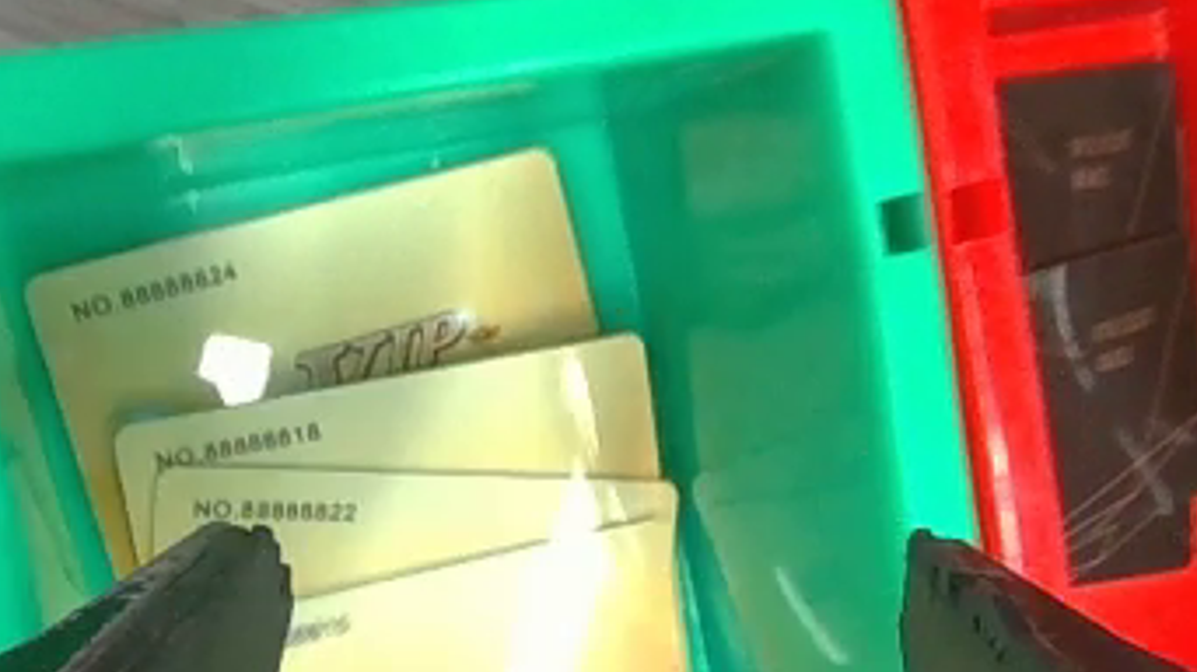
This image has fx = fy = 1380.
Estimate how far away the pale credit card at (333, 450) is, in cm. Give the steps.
Physical size ≈ 8.6 cm
Opposite edges: (123, 481), (650, 405)
Size in pixels = √((650 - 123)² + (481 - 405)²) = 532 px
Depth = focal length · physical size / size in pixels = 1380 · 8.6 / 532 = 22.3 cm
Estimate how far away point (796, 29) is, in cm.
16.3
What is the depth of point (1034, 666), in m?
0.106
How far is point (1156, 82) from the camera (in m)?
0.272
